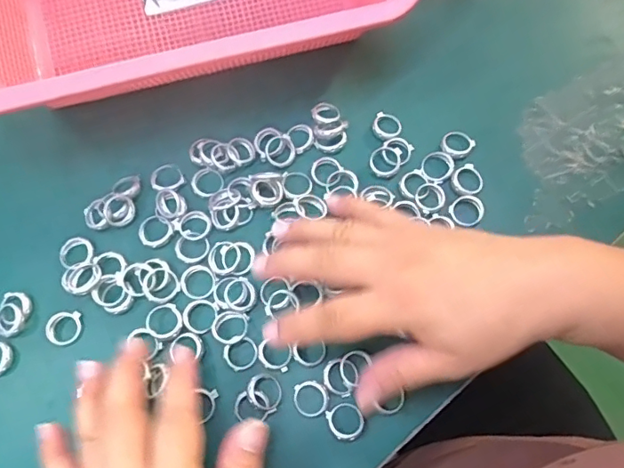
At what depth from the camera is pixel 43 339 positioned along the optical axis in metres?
0.310

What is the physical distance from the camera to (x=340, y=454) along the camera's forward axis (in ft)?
0.918

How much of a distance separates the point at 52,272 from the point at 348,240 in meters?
0.198

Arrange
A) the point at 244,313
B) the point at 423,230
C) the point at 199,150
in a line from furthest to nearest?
1. the point at 199,150
2. the point at 244,313
3. the point at 423,230

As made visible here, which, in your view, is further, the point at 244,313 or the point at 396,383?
the point at 244,313

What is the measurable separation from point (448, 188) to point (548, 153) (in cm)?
7.5

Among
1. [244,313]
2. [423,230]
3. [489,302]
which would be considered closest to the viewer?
[489,302]

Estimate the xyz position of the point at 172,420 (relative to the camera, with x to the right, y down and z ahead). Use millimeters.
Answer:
(-67, 90, 244)

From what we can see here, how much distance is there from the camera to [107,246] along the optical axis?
12.94 inches

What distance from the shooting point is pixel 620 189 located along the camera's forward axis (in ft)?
1.099

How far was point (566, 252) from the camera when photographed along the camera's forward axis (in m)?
0.255

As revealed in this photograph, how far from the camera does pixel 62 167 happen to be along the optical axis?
0.353 m

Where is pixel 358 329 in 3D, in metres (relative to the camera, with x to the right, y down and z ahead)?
(0.023, 0.047, 0.246)

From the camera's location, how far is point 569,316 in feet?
0.783

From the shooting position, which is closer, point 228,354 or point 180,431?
point 180,431

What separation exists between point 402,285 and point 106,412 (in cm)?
15.8

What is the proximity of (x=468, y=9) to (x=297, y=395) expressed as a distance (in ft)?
1.011

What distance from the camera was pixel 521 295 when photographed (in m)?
0.238

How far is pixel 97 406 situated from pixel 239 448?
0.074 metres

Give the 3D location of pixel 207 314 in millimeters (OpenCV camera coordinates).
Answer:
(-65, 50, 311)

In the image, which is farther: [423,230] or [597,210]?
[597,210]

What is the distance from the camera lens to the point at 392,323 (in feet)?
0.797

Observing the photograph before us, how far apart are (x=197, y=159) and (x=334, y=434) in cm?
19.6
